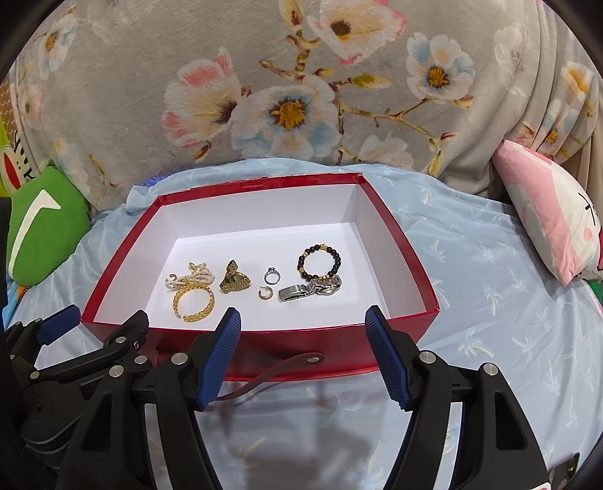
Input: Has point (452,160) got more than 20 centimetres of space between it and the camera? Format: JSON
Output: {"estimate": true}
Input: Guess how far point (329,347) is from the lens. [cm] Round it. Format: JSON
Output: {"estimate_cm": 16}
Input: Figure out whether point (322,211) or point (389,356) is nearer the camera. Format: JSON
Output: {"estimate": "point (389,356)"}
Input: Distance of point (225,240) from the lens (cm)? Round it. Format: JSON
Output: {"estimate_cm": 37}
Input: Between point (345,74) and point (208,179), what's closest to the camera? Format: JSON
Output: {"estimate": "point (345,74)"}
